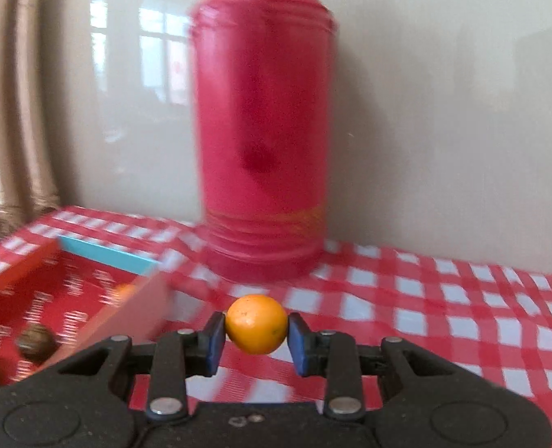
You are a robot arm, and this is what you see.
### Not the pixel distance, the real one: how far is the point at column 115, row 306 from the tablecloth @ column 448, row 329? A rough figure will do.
29 cm

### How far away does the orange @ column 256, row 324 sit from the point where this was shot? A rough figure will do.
12 cm

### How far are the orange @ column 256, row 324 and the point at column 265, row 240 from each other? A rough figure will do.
18 cm

